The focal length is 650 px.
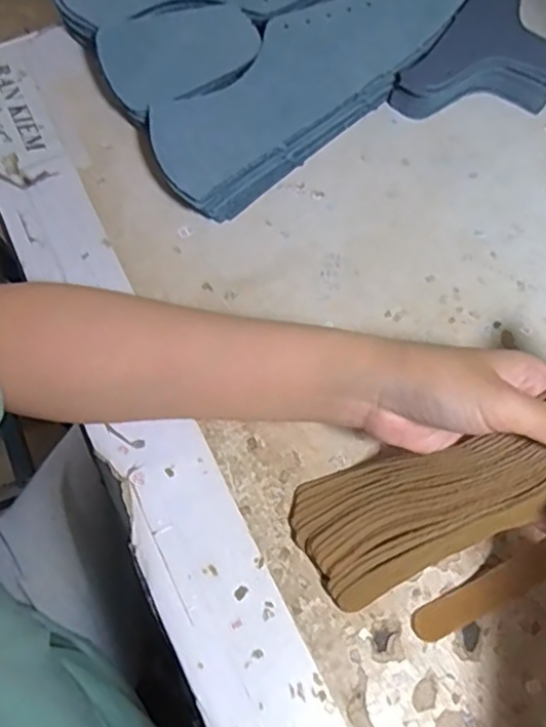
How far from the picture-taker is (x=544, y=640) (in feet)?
1.126

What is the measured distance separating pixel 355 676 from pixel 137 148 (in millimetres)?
346

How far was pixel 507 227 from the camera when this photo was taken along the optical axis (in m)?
0.432

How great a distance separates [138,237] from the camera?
0.415 metres

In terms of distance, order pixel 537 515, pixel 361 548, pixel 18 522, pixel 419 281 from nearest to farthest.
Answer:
pixel 537 515
pixel 361 548
pixel 419 281
pixel 18 522

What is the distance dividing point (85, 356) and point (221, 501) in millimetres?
108

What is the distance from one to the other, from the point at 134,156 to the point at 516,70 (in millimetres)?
269

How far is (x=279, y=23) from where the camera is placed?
45.1 cm

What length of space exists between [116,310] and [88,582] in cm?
28.5

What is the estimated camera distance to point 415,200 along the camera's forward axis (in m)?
0.436

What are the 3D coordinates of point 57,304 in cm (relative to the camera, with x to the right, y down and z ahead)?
(-11.2, -3.1, 33.7)

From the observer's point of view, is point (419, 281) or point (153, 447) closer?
point (153, 447)

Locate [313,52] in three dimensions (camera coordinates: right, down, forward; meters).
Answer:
(0.027, -0.212, 0.442)

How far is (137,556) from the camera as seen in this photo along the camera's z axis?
0.345 metres

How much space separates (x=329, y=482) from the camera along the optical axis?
0.358m

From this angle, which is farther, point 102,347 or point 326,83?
point 326,83

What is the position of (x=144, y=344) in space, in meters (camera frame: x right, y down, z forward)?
(-0.065, -0.010, 0.327)

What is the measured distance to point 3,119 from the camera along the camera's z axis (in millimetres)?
440

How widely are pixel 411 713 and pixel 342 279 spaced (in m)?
0.241

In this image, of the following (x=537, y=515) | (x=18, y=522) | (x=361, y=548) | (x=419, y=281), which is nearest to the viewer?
(x=537, y=515)

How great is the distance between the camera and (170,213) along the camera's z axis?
1.375 ft

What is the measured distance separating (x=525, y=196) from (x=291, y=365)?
23.1 cm

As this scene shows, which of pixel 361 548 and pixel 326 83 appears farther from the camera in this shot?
pixel 326 83
